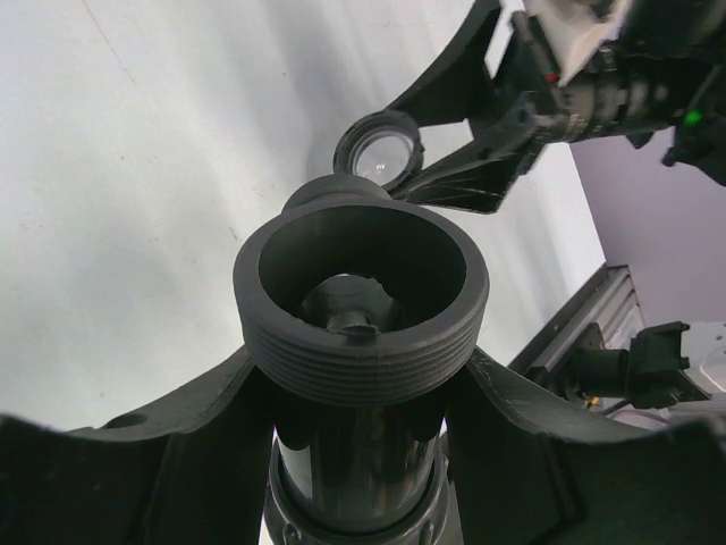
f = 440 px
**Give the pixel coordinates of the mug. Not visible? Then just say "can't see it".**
can't see it

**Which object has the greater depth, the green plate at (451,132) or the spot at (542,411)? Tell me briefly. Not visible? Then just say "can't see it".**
can't see it

**Check if the dark grey pipe fitting at (361,283) is closer to camera than the spot at (227,212). (Y/N)
Not visible? Then just say "can't see it".**
Y

**How far is the spot at (259,40) beyond the spot at (124,305) as seen from the camera? Tell me briefly.**
Roughly 9.3 centimetres.

